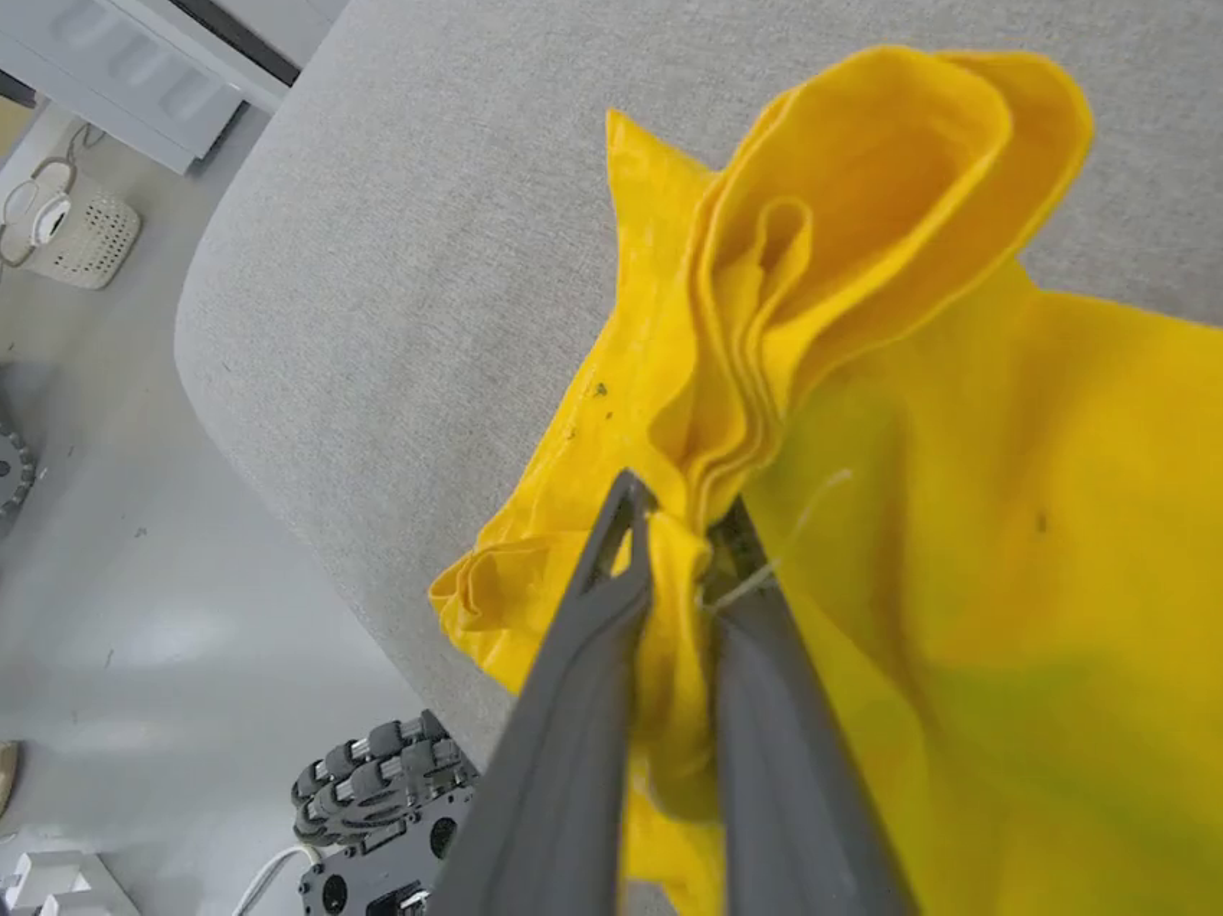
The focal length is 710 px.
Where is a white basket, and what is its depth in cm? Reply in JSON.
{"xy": [68, 234], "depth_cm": 127.2}
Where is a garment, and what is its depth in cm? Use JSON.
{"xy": [1073, 500], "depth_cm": 14.0}
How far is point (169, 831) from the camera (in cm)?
79.2
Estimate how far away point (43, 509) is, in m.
1.20
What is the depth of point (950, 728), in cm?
13.7
